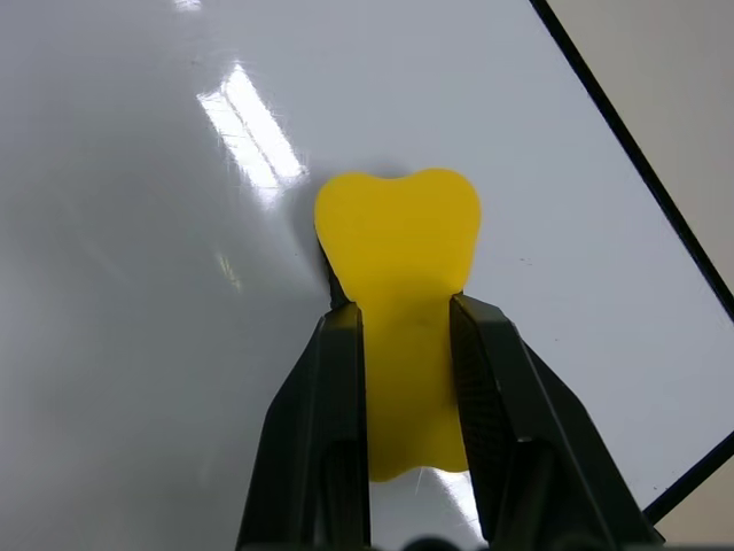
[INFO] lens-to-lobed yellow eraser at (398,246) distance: 9.7 centimetres
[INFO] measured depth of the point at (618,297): 12.7 centimetres
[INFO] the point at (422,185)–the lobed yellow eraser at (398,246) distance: 1.5 centimetres
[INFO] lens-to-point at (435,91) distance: 12.0 centimetres
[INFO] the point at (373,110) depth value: 11.7 centimetres
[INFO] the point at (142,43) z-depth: 10.8 centimetres
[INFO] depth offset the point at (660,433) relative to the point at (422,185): 2.9 centimetres
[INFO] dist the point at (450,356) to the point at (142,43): 10.4 centimetres
